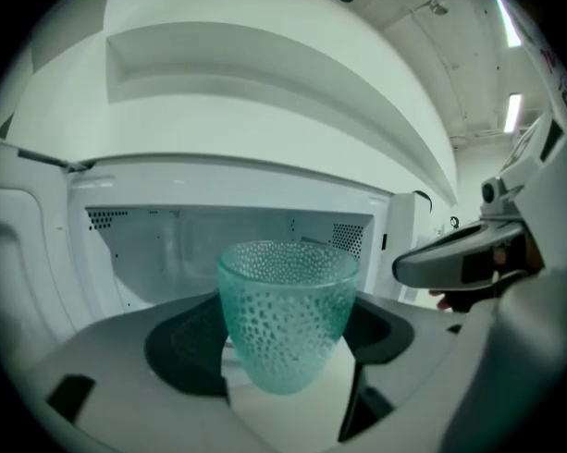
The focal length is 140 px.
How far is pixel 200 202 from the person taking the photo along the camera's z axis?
0.271ft

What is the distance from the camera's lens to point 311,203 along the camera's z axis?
0.114 meters

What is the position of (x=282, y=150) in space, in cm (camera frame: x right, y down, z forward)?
(-0.4, -23.3, 39.2)

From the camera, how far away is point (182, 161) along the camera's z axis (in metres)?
0.074

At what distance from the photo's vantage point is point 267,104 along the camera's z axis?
0.354m

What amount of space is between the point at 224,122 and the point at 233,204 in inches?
14.90

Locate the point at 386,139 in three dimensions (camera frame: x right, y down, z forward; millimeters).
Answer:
(590, -507, 611)

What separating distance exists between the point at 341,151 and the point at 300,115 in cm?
21.0

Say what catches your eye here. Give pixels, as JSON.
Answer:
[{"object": "cup", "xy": [288, 307]}]

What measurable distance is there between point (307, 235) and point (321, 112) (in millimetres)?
480

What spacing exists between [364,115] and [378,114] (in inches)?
2.67

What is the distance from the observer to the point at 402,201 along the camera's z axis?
0.484ft

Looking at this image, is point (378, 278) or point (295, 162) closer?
point (378, 278)

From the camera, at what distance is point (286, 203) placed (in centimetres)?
10.5

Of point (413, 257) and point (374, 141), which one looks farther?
point (374, 141)

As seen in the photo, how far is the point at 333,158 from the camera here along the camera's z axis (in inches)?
18.47

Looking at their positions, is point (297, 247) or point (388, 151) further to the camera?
point (388, 151)

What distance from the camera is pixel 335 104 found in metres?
0.452
